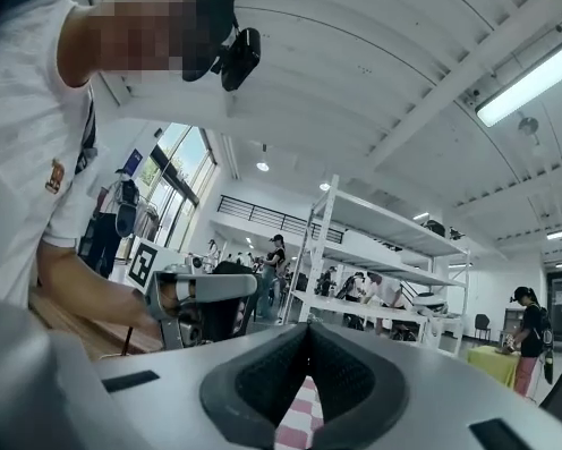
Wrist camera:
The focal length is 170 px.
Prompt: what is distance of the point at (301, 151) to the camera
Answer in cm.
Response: 206 centimeters or so.

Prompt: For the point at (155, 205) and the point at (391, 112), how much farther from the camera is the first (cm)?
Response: by 289 centimeters

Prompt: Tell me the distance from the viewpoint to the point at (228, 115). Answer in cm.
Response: Around 199 centimeters.

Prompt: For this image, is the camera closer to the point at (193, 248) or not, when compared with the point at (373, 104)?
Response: No

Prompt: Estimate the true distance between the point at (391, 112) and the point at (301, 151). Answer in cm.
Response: The distance is about 112 centimeters.

